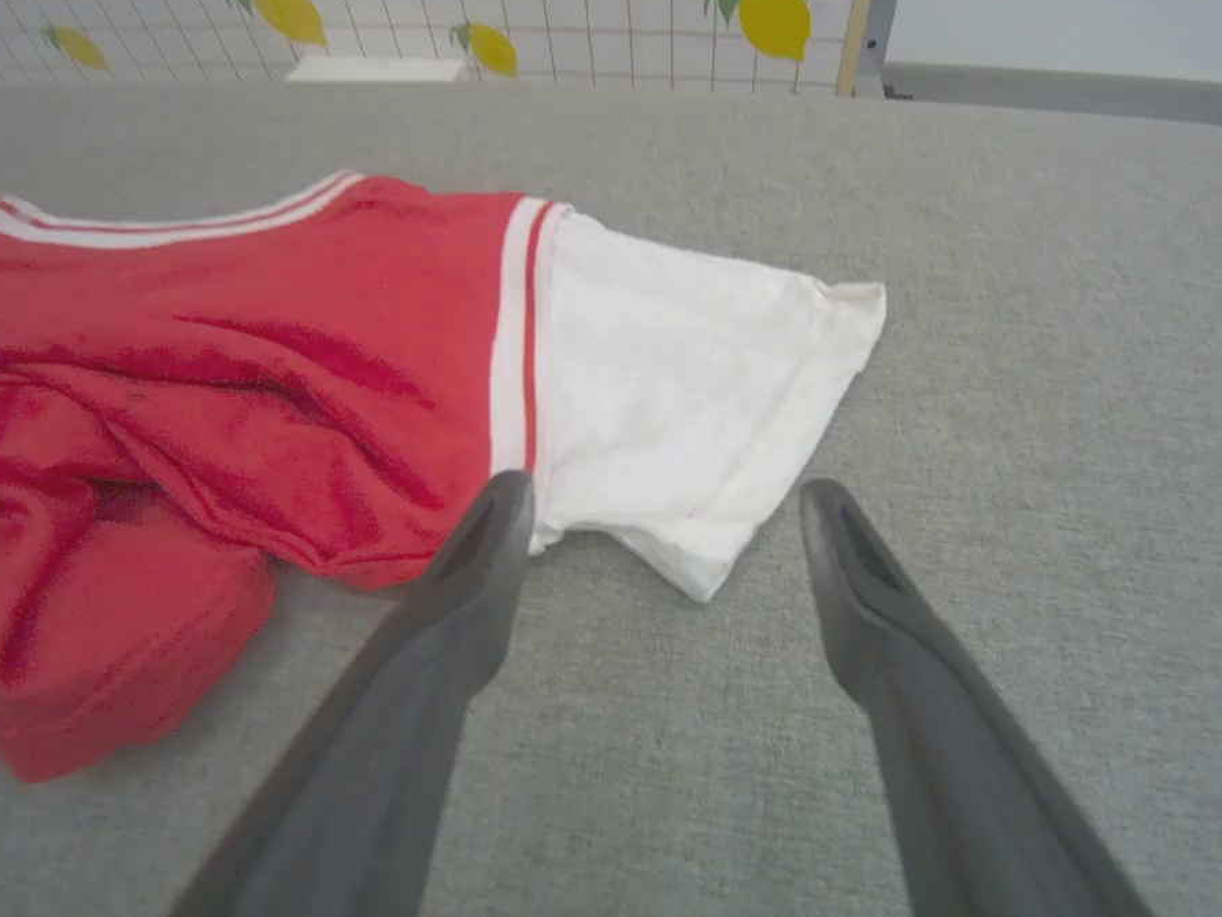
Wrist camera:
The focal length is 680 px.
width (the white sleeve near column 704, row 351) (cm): 8
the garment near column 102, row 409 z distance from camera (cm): 17
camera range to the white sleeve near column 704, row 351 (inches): 8
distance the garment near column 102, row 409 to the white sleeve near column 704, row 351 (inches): 7
